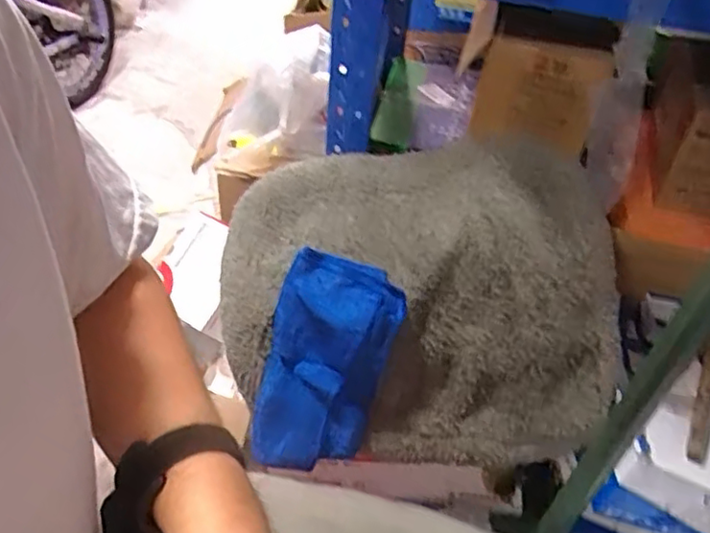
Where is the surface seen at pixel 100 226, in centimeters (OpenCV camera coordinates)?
(-14.4, -2.3, 36.2)

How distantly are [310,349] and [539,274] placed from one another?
0.32 metres

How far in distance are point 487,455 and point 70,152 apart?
0.73m

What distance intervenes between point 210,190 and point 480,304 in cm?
102.8

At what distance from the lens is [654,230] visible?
102.2cm

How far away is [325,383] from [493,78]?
0.58m

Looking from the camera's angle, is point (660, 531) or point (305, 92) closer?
point (660, 531)

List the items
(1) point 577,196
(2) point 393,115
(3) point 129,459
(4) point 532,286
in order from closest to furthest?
(3) point 129,459
(4) point 532,286
(1) point 577,196
(2) point 393,115

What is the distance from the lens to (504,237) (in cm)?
84.6

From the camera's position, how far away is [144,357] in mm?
380

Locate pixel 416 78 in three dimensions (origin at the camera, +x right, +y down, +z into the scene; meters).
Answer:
(0.131, -0.398, 1.347)

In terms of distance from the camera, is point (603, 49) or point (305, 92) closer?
point (603, 49)

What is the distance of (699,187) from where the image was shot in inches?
40.95

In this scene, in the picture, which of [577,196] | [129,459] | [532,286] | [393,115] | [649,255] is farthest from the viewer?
[393,115]

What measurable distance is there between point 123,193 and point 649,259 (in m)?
0.92

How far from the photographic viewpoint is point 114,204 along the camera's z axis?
0.40m

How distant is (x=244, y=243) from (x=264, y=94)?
40.4 centimetres

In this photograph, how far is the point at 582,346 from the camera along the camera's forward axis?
2.825ft

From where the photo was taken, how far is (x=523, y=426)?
0.88 meters

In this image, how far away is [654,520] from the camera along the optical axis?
881mm

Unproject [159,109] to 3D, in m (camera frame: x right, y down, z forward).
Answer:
(-0.579, -0.465, 1.893)

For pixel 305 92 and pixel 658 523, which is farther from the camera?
pixel 305 92

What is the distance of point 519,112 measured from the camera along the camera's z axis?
104.9 cm
